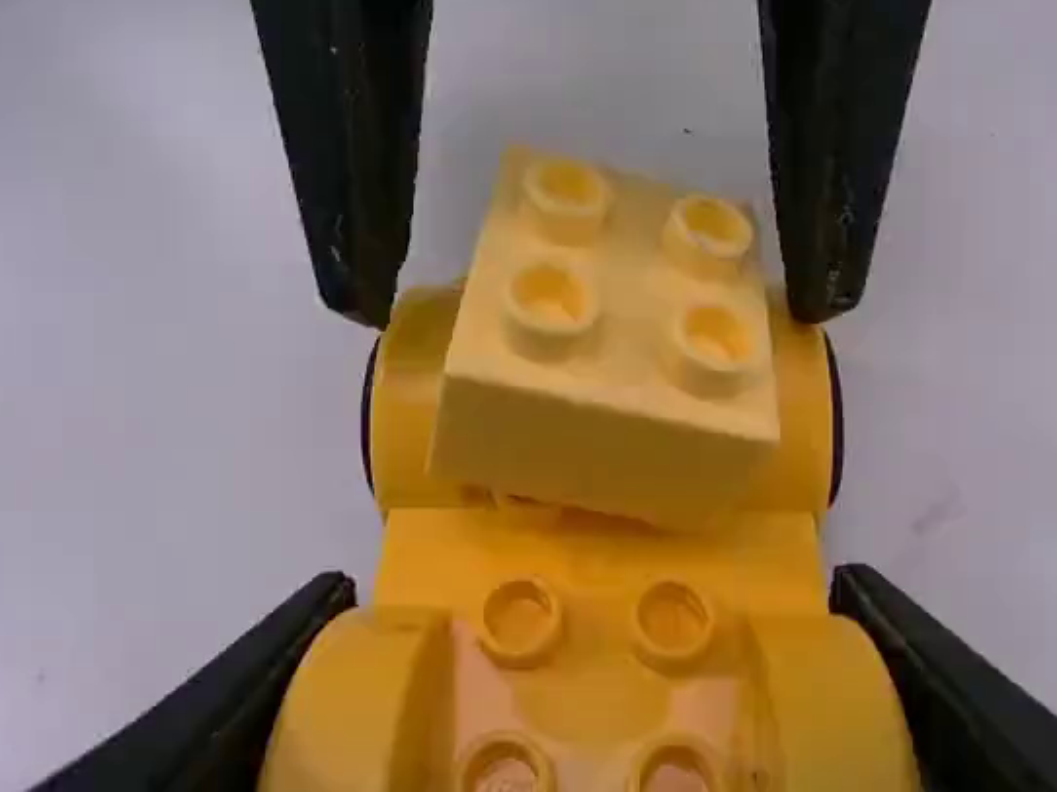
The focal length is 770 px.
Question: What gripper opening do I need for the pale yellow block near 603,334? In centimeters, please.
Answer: It measures about 3.3 centimeters.

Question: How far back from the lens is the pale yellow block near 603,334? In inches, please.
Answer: Somewhere near 3.1 inches.

